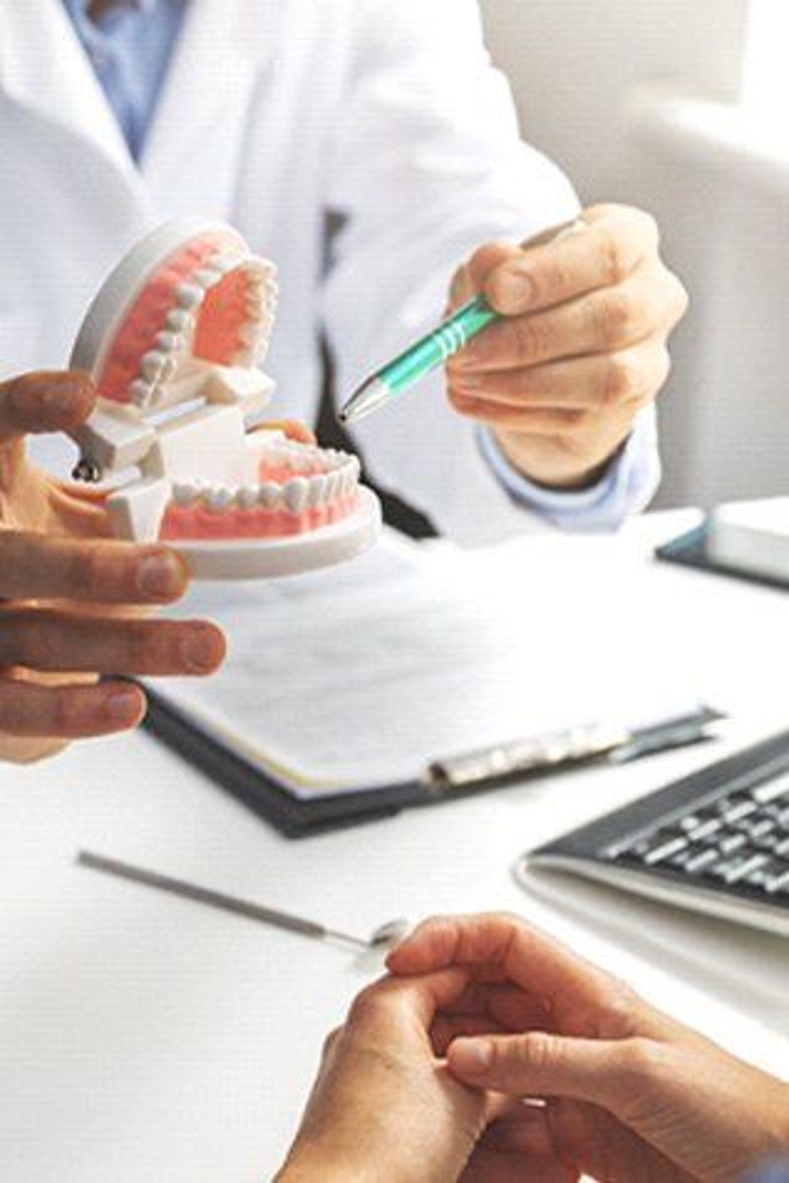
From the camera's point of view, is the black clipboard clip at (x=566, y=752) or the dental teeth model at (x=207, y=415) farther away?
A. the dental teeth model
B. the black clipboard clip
B. the black clipboard clip
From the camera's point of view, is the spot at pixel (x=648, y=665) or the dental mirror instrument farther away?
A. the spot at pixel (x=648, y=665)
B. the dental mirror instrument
A. the spot at pixel (x=648, y=665)
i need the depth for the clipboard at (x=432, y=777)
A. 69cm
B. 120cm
B. 120cm
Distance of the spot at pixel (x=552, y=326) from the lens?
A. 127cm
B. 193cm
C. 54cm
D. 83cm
A. 127cm
